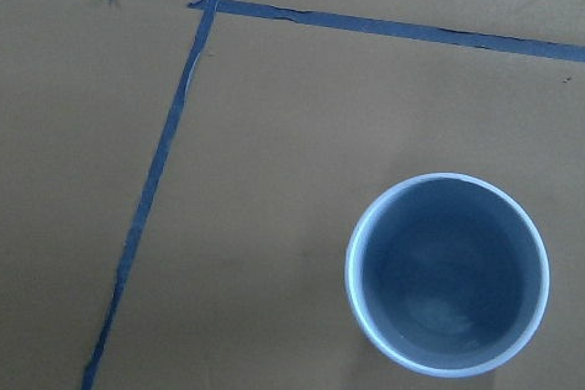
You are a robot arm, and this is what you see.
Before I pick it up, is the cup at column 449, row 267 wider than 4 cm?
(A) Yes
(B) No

A

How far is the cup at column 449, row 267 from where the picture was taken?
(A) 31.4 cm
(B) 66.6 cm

A

